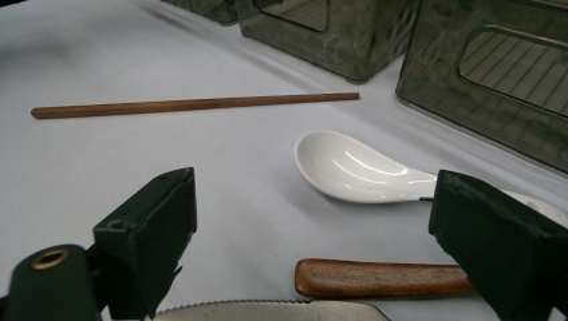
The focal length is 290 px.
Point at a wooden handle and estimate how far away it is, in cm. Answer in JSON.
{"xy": [330, 278], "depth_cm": 12.4}
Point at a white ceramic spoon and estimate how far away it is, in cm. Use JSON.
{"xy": [354, 174], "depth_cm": 15.8}
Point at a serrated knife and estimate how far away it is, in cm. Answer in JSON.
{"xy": [287, 306], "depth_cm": 12.1}
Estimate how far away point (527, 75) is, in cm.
21.5
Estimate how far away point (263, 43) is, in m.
0.281
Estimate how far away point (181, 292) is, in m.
0.130
